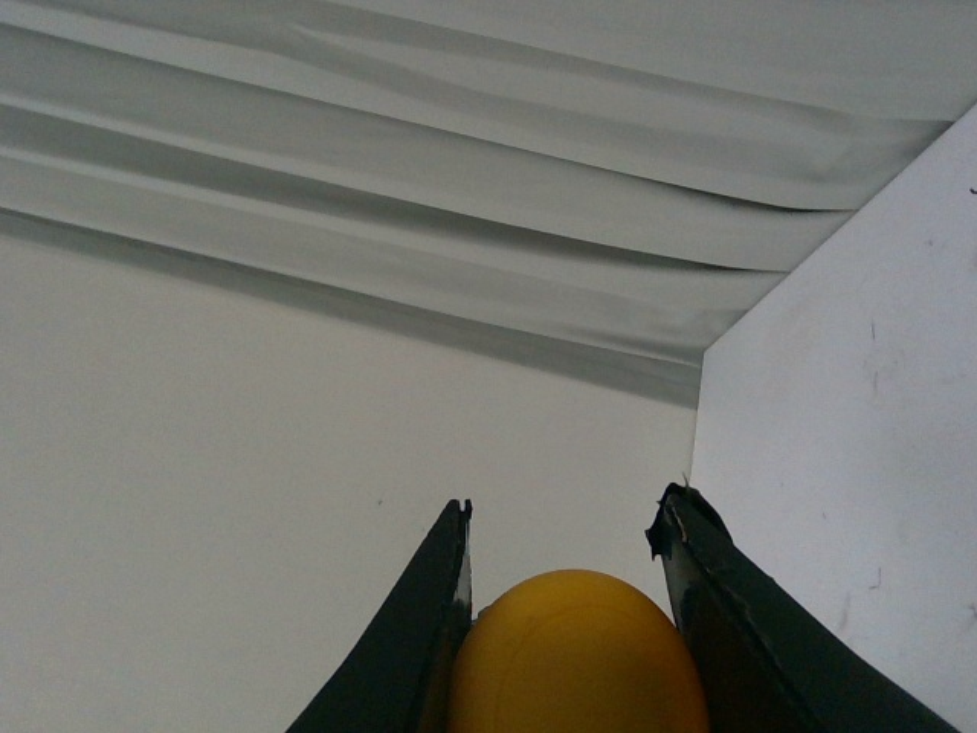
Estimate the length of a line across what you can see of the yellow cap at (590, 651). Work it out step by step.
Physical size ≈ 3.1 cm
Edge pixels: (460, 651), (687, 651)
Apparent size = 687 - 460 = 227 px
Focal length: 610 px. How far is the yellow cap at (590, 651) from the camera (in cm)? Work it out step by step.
Depth = focal length · physical size / apparent size = 610 · 3.1 / 227 = 8.3 cm
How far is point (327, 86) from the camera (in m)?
0.51
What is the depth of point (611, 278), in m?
0.75
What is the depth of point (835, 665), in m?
0.06
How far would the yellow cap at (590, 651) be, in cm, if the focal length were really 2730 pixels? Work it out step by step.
Depth = focal length · physical size / apparent size = 2730 · 3.1 / 227 = 37.3 cm
